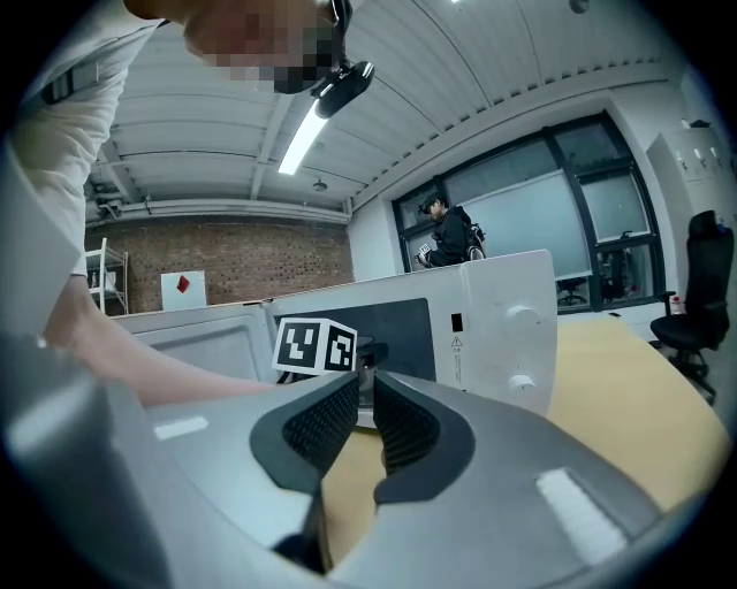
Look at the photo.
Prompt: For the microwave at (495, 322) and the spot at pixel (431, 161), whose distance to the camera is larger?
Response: That's the spot at pixel (431, 161).

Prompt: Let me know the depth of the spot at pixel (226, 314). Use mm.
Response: 225 millimeters or so.

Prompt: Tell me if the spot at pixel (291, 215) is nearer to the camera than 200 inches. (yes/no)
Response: Yes

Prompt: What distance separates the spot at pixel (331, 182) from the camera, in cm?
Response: 258.2 centimeters or so.

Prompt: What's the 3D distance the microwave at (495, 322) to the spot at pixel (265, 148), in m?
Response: 2.349 meters or so.

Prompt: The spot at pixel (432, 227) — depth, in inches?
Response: The spot at pixel (432, 227) sits about 99.9 inches away.

